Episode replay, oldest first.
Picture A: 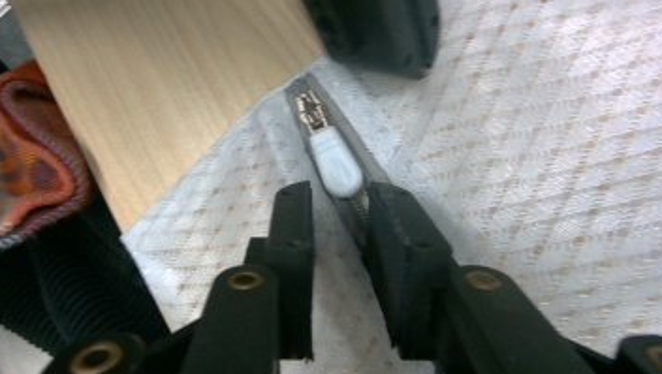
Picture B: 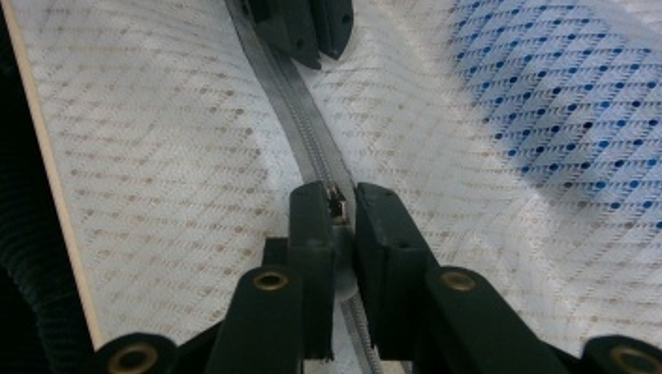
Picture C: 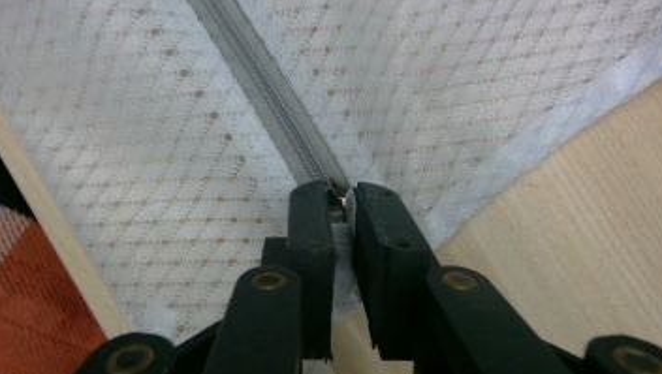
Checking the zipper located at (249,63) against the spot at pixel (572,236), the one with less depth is the zipper located at (249,63).
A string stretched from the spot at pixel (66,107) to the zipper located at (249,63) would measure 6.1 centimetres.
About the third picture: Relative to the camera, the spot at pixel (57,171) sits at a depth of 12.0 centimetres.
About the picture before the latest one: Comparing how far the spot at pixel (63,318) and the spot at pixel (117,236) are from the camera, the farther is the spot at pixel (63,318).
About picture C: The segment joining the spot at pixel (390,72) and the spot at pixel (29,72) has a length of 11.3 centimetres.
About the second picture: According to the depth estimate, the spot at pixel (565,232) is 13.1 centimetres from the camera.
